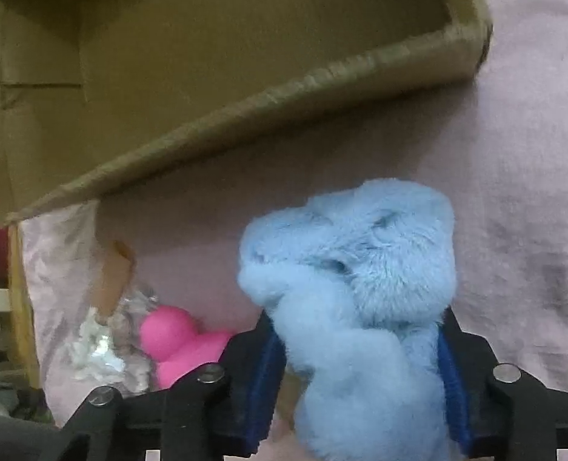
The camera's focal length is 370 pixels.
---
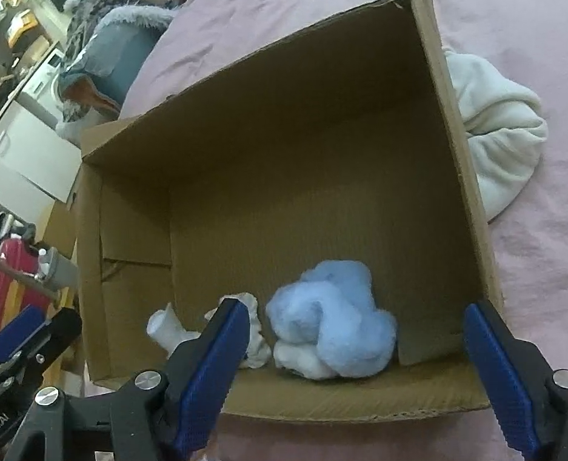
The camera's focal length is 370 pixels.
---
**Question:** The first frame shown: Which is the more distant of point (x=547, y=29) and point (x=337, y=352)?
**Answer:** point (x=547, y=29)

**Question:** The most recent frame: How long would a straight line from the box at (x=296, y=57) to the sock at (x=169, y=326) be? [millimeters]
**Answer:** 211 millimeters

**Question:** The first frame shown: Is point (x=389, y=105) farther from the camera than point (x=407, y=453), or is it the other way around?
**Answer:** point (x=389, y=105)

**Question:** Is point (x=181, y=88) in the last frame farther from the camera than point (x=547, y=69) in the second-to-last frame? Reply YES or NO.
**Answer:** YES

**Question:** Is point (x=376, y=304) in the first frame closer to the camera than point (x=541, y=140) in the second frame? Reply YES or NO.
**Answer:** YES

